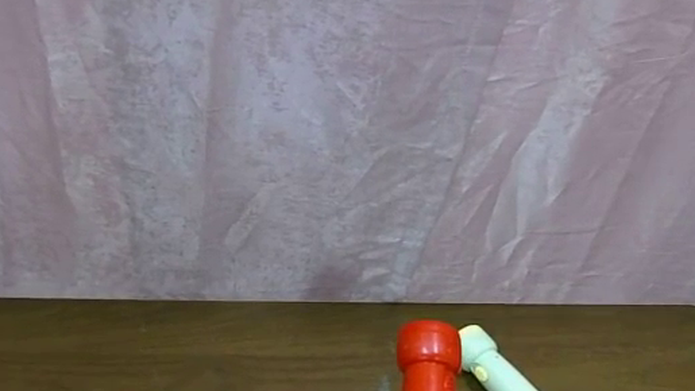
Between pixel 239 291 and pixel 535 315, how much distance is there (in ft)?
1.119

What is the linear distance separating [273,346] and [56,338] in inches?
9.00

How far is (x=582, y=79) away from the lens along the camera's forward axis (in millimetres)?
565

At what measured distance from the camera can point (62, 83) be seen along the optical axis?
0.524 m

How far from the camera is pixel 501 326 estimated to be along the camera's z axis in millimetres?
751

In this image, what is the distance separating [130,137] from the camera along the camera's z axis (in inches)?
22.44

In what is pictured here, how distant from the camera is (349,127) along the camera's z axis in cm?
57.5

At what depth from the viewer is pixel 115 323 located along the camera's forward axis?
71.0 centimetres

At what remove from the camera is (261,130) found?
580mm

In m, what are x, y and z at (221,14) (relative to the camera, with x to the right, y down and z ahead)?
(-0.098, -0.156, 0.493)

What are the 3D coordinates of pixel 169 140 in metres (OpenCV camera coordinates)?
(-0.159, -0.055, 0.573)

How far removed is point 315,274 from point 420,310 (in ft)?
0.470

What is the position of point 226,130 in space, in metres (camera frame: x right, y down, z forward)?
(-0.108, -0.064, 0.573)

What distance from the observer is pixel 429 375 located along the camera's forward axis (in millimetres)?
445

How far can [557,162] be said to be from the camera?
2.070 ft

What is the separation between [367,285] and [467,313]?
131 millimetres
